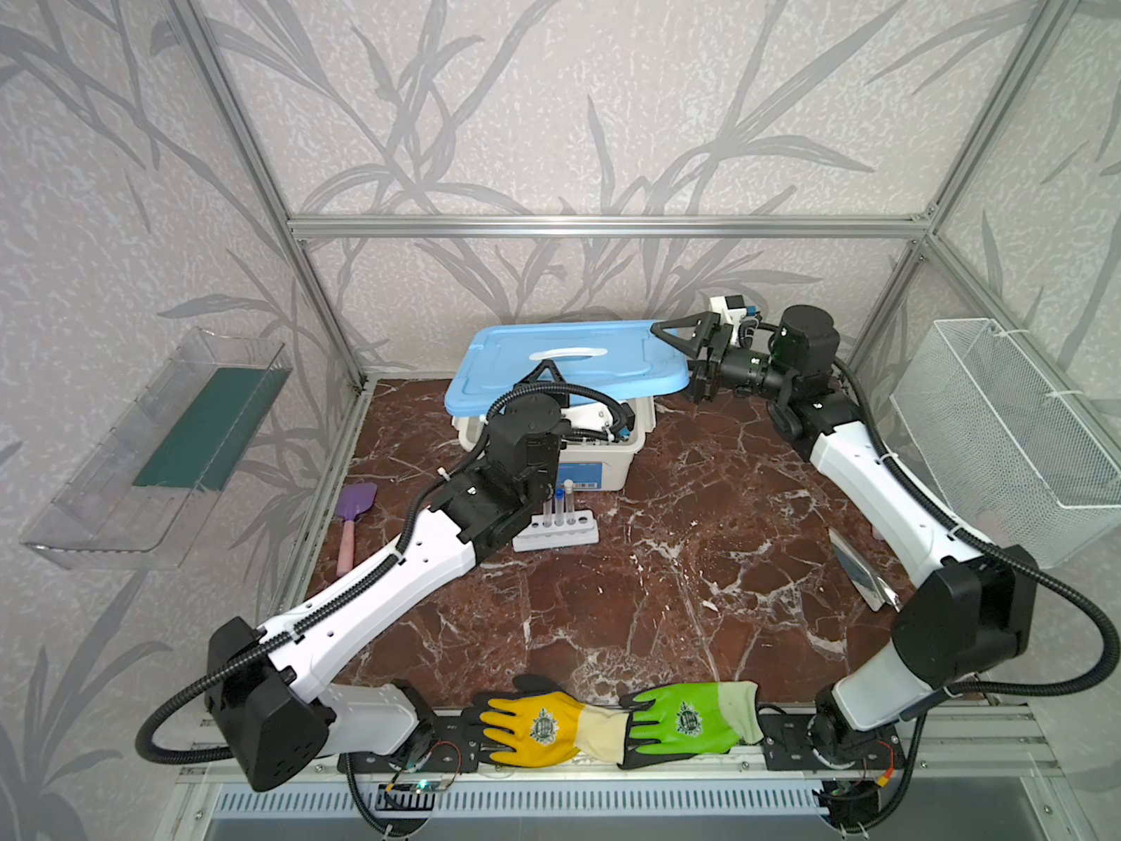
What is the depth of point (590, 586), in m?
0.919
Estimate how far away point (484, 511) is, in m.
0.515
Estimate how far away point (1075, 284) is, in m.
0.720
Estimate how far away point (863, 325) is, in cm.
118.1
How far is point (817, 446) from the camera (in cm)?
58.3
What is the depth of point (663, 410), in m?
1.184
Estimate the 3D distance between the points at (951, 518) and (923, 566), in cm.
5.6
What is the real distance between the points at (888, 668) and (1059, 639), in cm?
40.2
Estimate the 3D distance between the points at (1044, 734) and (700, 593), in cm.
52.5
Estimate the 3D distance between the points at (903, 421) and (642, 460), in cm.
48.3
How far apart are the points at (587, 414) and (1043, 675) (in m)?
0.795
